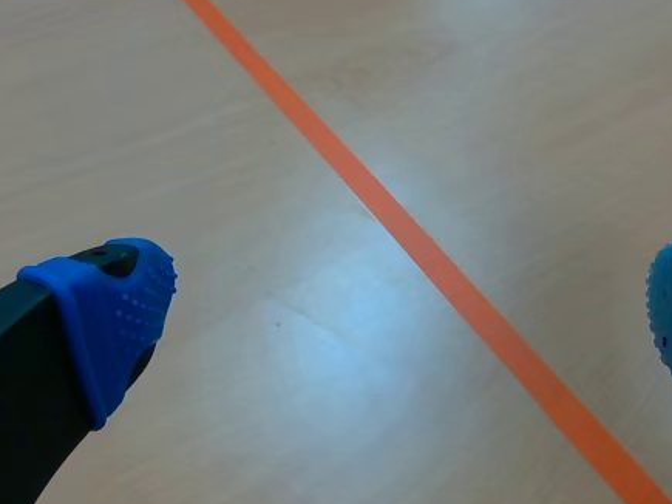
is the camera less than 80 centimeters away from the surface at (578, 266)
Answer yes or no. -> Yes.
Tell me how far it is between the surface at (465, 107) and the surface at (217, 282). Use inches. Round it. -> About 9 inches.
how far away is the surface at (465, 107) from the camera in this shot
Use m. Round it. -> About 0.44 meters.
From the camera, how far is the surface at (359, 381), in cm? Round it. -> About 32 centimeters.
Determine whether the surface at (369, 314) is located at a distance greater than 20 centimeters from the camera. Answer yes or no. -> Yes.
